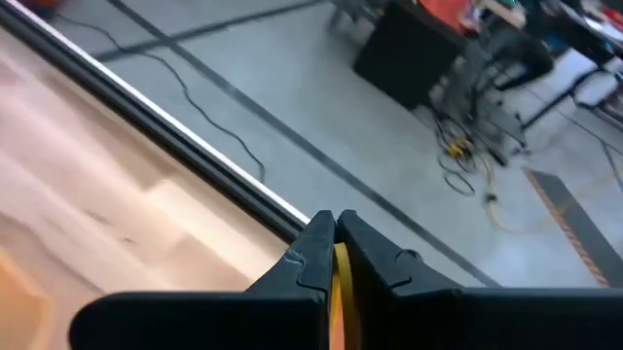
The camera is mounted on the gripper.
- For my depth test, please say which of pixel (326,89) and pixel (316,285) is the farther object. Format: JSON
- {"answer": "pixel (326,89)"}
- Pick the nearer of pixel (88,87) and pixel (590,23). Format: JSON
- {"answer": "pixel (88,87)"}
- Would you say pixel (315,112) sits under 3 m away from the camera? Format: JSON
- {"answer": true}
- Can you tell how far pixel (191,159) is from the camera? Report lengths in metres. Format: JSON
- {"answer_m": 0.32}
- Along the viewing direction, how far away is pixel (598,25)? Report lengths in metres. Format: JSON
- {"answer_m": 2.04}
